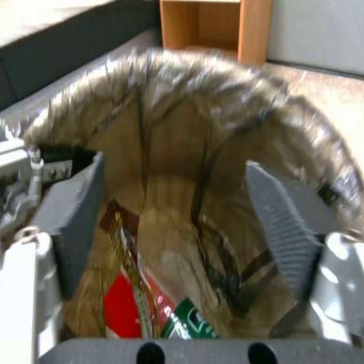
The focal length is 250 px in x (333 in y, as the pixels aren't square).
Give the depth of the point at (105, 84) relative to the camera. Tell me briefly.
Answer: Roughly 16.1 cm.
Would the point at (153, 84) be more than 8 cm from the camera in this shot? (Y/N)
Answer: Y
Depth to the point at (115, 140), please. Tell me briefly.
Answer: Roughly 21.2 cm from the viewpoint.
